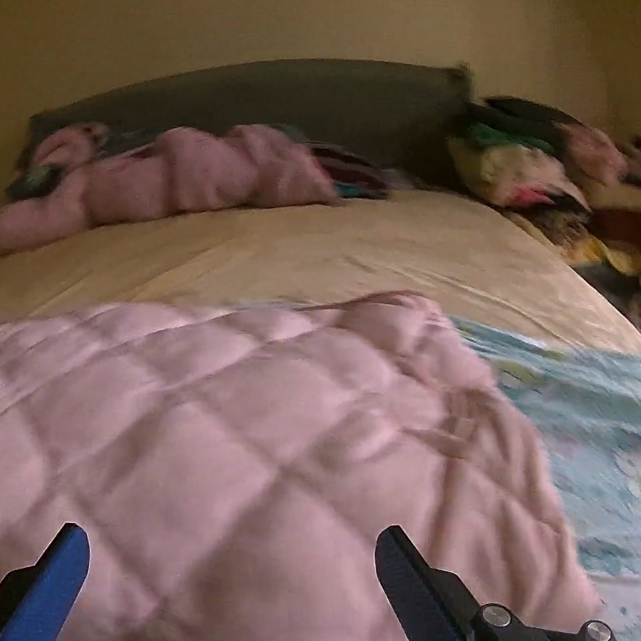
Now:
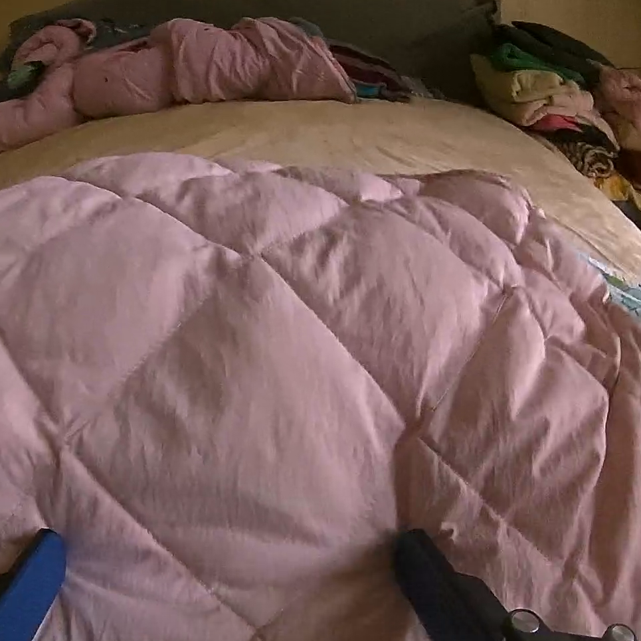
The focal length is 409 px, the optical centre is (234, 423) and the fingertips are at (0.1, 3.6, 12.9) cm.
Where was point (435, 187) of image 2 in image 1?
[350, 314]
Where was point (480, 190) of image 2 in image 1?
[378, 314]
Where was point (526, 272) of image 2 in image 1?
[398, 377]
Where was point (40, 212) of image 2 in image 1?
[58, 352]
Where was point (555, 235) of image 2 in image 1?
[444, 340]
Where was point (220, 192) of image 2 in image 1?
[174, 341]
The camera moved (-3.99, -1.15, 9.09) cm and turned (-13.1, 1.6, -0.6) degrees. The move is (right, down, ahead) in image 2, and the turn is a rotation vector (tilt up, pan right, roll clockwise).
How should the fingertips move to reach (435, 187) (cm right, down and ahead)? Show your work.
Same point in image 1: (350, 314)
Lens distortion: too large to triangulate
Estimated depth ≈ 19.3 cm
Right of the camera ≈ 12.1 cm
Down from the camera ≈ -14.1 cm
From the fingertips = (right, down, depth) − fingertips = (12.1, -14.1, 19.3) − (0.1, 3.6, 12.9) = (12.0, -17.7, 6.4) cm
Between the fingers? no
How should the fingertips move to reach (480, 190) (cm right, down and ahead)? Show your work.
Same point in image 1: (378, 314)
Lens distortion: too large to triangulate
Estimated depth ≈ 18.3 cm
Right of the camera ≈ 14.9 cm
Down from the camera ≈ -14.1 cm
From the fingertips = (right, down, depth) − fingertips = (14.9, -14.1, 18.3) − (0.1, 3.6, 12.9) = (14.8, -17.7, 5.4) cm
Between the fingers? no
